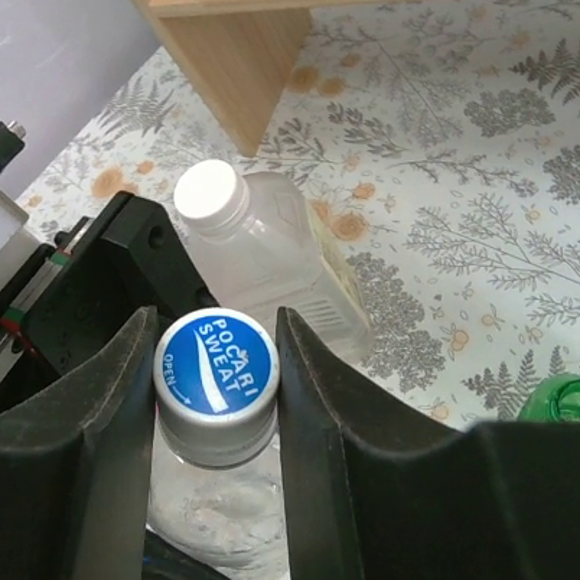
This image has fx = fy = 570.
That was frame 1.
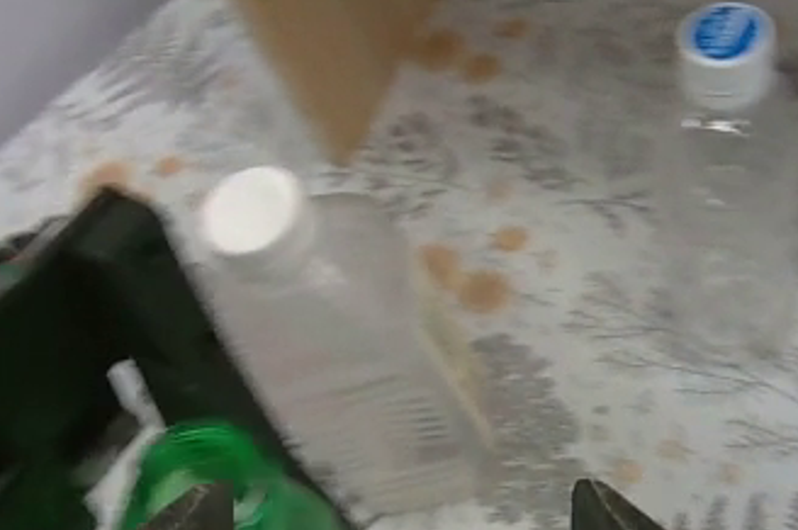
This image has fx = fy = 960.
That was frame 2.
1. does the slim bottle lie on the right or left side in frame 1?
left
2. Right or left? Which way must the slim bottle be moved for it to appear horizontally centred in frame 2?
left
